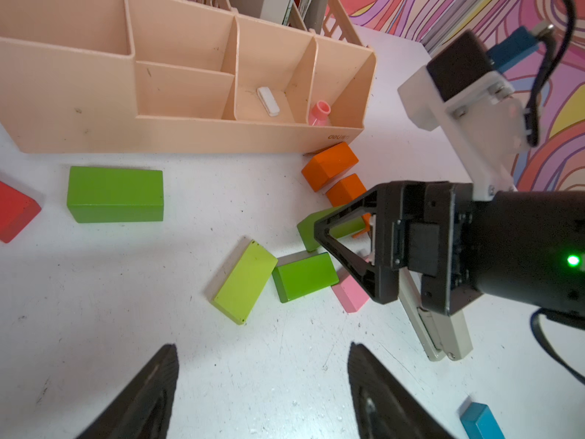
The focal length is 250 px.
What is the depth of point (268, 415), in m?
0.18
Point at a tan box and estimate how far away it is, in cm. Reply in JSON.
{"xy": [59, 97], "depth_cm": 15.4}
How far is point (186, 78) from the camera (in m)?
0.20
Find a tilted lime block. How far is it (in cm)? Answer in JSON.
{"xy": [245, 282], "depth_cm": 20.2}
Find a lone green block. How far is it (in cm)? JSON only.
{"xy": [114, 195], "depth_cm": 17.5}
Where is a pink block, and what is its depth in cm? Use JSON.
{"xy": [351, 294], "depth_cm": 23.5}
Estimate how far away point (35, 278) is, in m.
0.16
